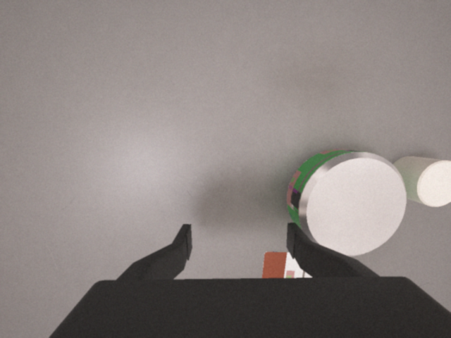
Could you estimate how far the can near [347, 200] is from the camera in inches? 5.9 inches
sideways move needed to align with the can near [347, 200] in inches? right 3.1 inches
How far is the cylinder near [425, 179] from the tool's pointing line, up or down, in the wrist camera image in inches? up 1.6 inches
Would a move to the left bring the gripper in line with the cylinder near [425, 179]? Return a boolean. false
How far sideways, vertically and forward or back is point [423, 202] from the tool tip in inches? right 5.7 inches; up 0.9 inches; forward 0.3 inches
